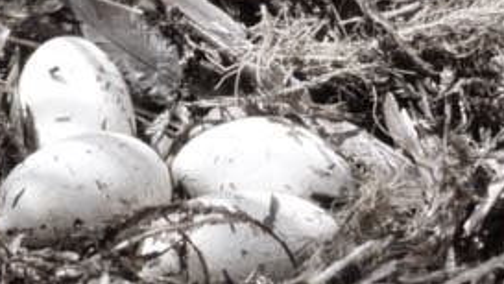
**Question:** Tell me the actual length of the white egg seen at (235,236).
**Answer:** 3.8 inches

